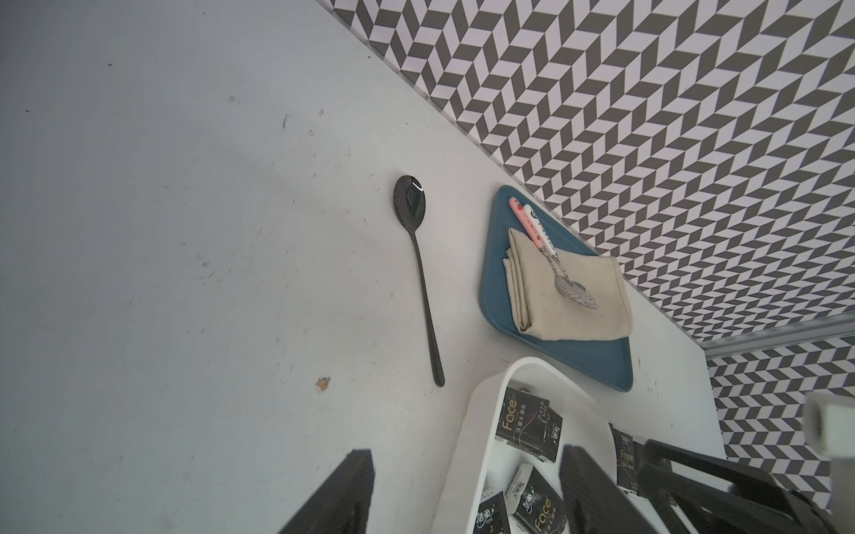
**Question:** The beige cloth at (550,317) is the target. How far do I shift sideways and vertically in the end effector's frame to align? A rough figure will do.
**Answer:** right by 14 cm / down by 13 cm

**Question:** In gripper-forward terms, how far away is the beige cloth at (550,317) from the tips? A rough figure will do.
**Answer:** approx. 27 cm

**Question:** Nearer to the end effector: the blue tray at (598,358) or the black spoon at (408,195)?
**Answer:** the black spoon

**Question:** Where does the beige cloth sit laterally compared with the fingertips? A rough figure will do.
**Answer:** right by 14 cm

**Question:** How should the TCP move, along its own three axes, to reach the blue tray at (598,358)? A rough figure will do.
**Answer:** right by 23 cm / down by 22 cm / forward by 30 cm

